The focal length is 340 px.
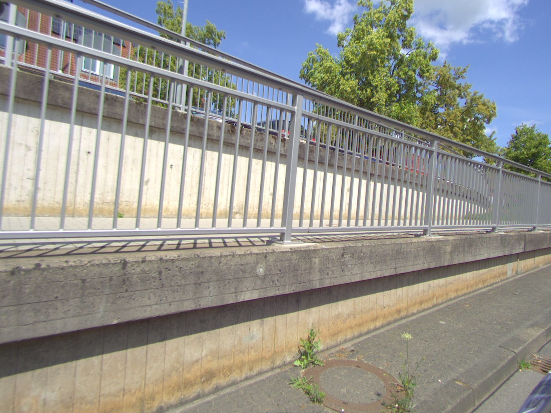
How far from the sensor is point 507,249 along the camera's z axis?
5.69 m

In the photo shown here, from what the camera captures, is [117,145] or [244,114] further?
[117,145]

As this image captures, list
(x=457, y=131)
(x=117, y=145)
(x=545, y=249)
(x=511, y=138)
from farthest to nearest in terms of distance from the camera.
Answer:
(x=511, y=138) → (x=457, y=131) → (x=545, y=249) → (x=117, y=145)

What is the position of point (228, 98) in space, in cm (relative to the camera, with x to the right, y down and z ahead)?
(-33, -75, 246)

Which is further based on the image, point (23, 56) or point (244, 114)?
point (244, 114)

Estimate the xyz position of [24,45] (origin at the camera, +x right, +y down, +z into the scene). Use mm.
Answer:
(-1263, -781, 1750)

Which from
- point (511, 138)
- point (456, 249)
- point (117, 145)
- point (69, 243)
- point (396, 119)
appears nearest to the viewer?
point (69, 243)

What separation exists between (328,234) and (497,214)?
401 centimetres

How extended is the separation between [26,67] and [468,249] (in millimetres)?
5152

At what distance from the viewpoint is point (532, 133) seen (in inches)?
1205

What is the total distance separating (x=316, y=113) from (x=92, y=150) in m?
3.72

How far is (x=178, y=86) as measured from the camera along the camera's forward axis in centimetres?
222

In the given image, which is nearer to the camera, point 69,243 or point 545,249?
point 69,243

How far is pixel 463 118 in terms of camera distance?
21.5 metres

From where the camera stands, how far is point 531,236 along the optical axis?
657 cm

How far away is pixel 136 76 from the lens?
2.08m

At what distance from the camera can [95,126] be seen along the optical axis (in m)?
5.14

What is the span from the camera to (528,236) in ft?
21.1

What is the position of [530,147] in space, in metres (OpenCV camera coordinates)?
(23.01, -5.13, 30.20)

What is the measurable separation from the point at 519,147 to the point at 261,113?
38.9m

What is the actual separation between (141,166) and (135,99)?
3.77 m

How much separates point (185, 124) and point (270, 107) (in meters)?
3.48

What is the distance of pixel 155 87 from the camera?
7.05 feet
